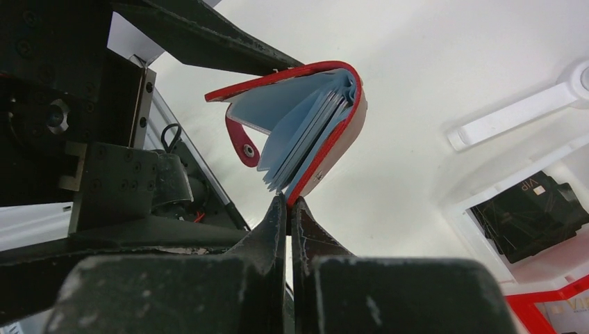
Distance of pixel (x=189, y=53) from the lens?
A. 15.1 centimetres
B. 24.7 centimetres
A
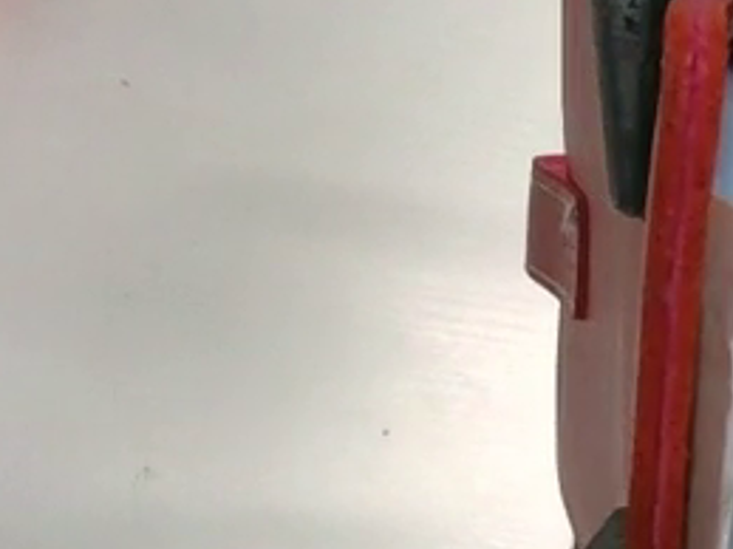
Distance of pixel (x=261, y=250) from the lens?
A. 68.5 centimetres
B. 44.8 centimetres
B
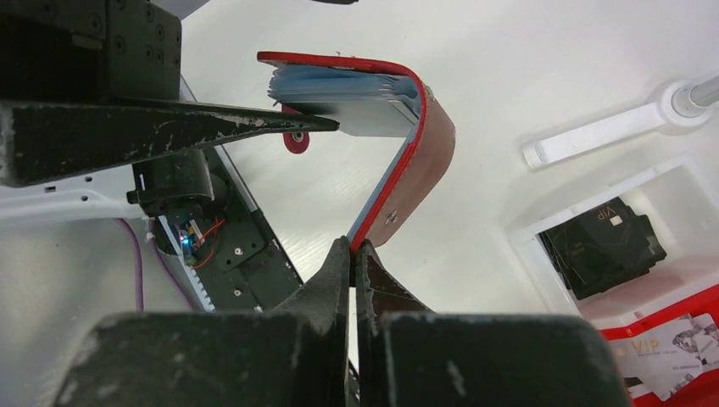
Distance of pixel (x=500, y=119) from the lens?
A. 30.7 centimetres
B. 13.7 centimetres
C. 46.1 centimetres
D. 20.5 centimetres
C
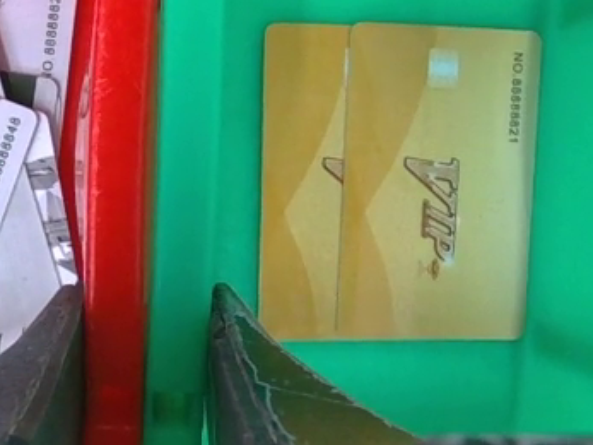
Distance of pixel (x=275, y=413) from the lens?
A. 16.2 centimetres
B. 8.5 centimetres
B
